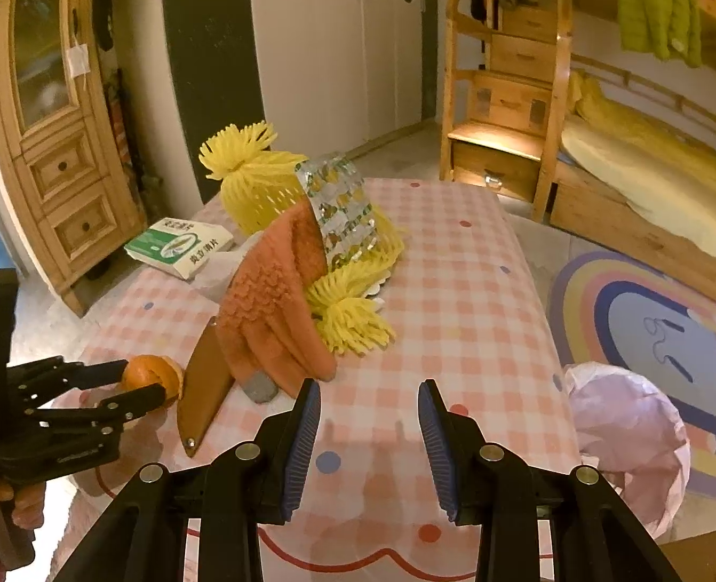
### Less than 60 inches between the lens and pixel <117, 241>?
Yep

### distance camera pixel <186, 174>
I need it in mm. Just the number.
1078

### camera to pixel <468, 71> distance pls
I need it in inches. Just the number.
47.9

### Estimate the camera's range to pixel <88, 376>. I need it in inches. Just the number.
7.3

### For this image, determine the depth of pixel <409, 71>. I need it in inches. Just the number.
75.6

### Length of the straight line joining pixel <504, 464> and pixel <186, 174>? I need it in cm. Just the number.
132.0

